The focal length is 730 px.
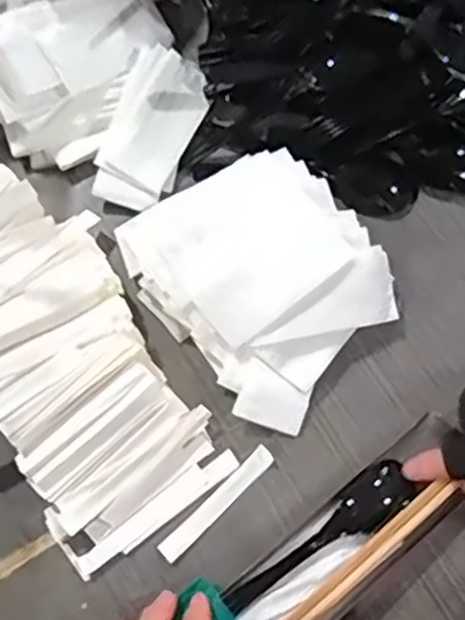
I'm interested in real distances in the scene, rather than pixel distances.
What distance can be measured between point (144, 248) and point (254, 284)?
0.250ft

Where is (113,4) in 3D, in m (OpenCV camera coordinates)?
(-0.082, -0.210, 0.516)

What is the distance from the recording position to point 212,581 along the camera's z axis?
0.441m

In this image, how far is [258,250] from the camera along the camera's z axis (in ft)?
1.481

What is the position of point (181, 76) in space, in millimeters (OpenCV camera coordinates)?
(-35, -163, 522)

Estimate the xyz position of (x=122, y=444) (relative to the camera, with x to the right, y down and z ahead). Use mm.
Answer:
(-67, 83, 444)

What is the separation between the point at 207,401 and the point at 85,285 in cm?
10.6

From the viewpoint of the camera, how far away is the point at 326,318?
455 millimetres

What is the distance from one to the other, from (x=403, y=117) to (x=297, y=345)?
0.172 m

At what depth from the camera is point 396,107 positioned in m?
0.492

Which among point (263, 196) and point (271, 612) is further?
point (263, 196)

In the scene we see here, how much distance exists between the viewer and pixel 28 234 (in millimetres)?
480

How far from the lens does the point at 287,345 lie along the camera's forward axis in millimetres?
453

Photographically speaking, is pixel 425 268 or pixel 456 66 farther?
pixel 425 268

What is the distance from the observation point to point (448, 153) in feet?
1.625

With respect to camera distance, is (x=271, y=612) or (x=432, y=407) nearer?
(x=271, y=612)

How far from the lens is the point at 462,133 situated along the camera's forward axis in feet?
1.598

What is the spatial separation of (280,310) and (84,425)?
0.138 meters

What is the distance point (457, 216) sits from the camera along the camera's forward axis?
504mm

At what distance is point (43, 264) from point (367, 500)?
9.95 inches

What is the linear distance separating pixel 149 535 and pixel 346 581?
0.121 meters
